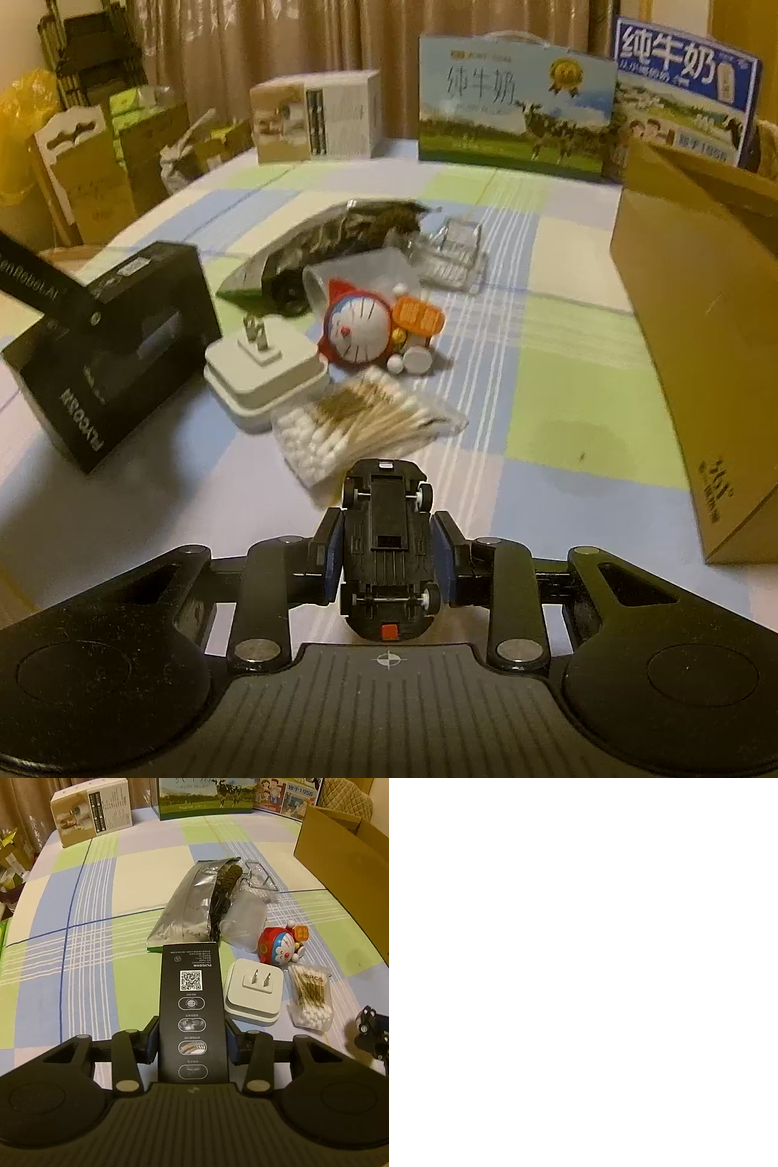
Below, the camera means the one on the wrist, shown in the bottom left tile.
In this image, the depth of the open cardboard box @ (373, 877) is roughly 24 centimetres.
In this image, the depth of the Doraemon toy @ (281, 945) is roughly 23 centimetres.
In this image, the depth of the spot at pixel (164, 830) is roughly 43 centimetres.
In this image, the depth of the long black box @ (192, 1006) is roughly 15 centimetres.
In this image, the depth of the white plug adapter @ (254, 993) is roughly 21 centimetres.
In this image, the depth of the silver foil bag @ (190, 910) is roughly 25 centimetres.
